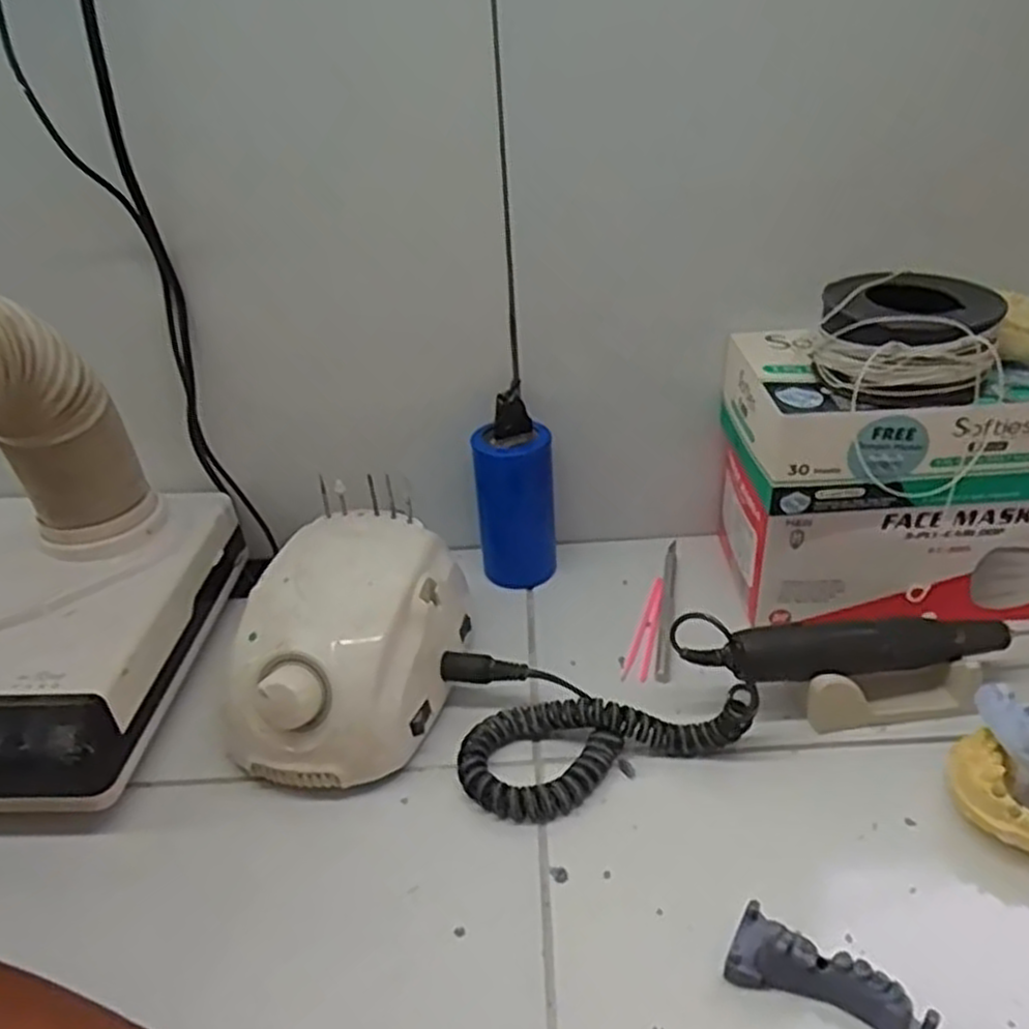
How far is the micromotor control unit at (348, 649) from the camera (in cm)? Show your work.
Edges: (348, 510), (346, 788)
Real size ≈ 15.0 cm
Apparent size = sqrt((348 - 346)^2 + (788 - 510)^2) = 278 px
Focal length ≈ 800 px
Distance = focal length * real size / apparent size = 800 * 15.0 / 278 = 43.2 cm
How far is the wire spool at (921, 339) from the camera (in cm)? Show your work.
Edges: (810, 355), (998, 357)
Real size ≈ 9.3 cm
Apparent size = sqrt((998 - 810)^2 + (357 - 355)^2) = 188 px
Distance = focal length * real size / apparent size = 800 * 9.3 / 188 = 39.6 cm
